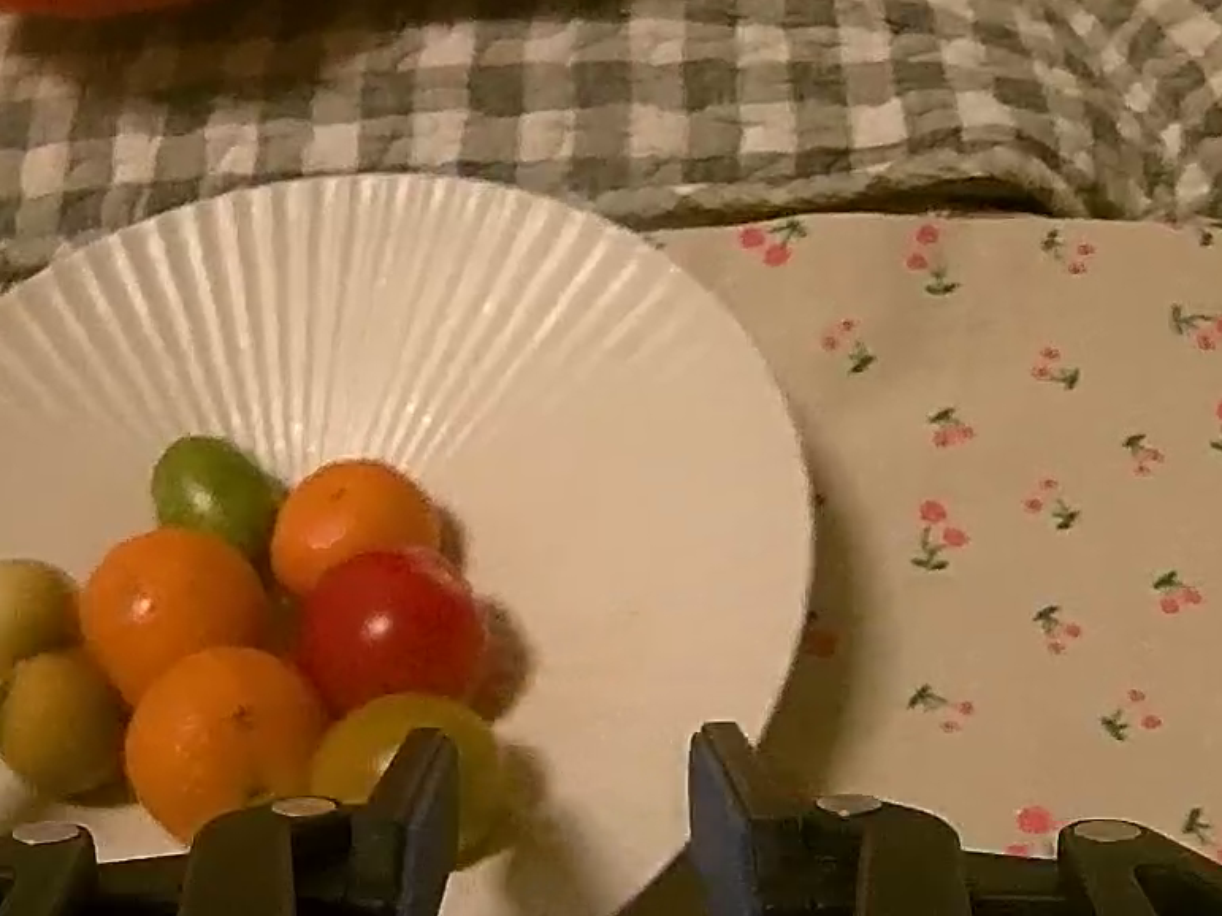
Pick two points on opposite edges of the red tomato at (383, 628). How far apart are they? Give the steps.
Physical size ≈ 3.4 cm
Endpoints: (300, 639), (481, 616)
Size in pixels = √((481 − 300)² + (639 − 616)²) = 182 px
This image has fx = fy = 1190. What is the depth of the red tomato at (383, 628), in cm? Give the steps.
Distance = focal length × physical size / size in pixels = 1190 × 3.4 / 182 = 22.2 cm
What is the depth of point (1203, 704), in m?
0.221
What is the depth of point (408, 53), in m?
0.333
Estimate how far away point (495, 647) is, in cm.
23.6
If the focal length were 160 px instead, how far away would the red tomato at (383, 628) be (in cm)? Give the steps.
Distance = focal length × physical size / size in pixels = 160 × 3.4 / 182 = 3.0 cm
